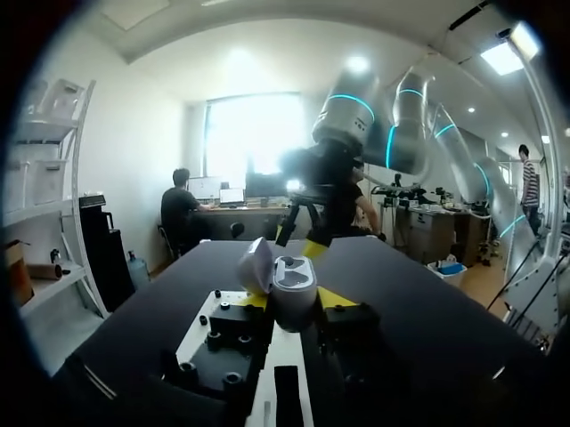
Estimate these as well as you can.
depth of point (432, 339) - 6.3 inches.
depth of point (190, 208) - 73.2 inches.
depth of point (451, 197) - 81.3 inches.
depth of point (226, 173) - 110.7 inches.
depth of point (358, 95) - 10.0 inches.
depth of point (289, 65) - 72.8 inches.
